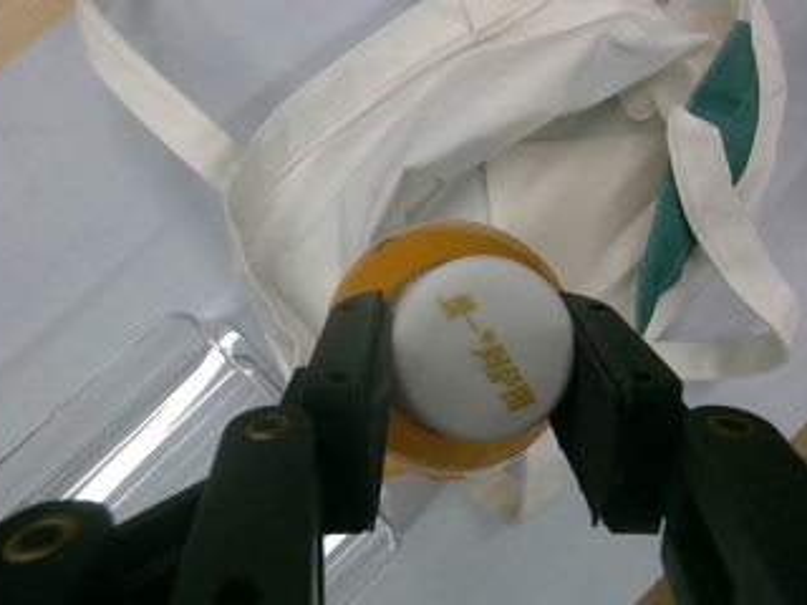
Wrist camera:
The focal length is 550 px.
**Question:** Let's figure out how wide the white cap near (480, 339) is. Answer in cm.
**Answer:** 3.0 cm

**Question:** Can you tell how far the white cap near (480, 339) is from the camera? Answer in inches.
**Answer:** 3.6 in

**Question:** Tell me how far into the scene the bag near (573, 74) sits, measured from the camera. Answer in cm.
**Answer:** 26.4 cm

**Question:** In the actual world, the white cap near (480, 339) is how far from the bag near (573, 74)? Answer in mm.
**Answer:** 218 mm

